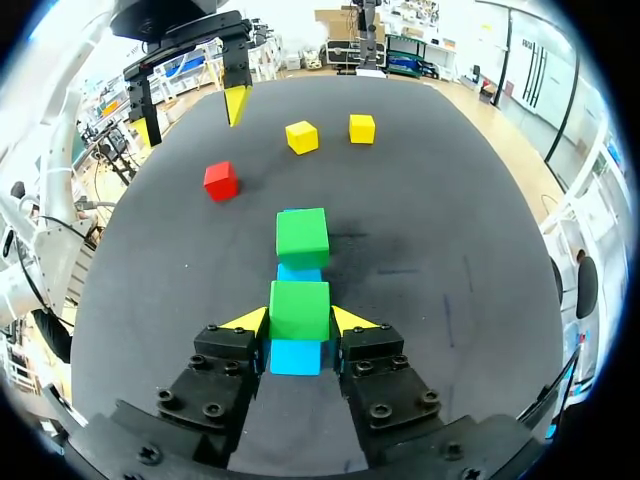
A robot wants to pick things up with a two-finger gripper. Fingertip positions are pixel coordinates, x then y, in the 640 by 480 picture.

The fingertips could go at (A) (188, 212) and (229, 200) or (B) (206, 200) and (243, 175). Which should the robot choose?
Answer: B

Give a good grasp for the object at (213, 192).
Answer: [[204, 191], [245, 179]]

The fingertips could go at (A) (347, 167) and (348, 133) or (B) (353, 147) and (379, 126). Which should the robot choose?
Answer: B

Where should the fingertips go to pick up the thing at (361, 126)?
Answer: [[342, 131], [380, 134]]

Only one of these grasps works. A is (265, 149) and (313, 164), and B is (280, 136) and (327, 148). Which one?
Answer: B

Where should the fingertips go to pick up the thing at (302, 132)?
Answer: [[283, 148], [319, 136]]

